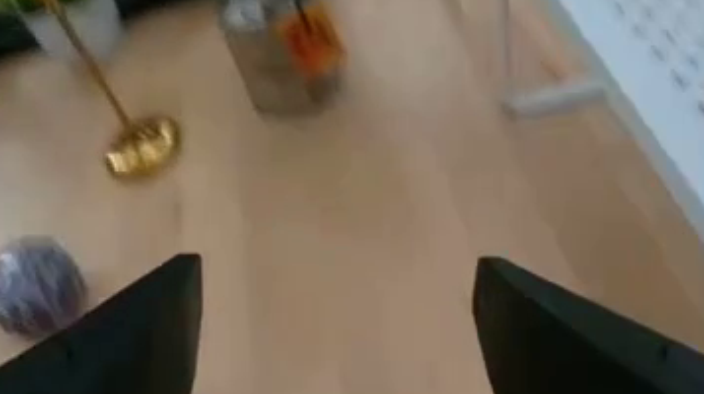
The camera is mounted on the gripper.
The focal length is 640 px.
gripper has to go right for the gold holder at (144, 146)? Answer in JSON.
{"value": false}
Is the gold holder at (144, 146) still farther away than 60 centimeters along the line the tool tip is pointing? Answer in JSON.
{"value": false}
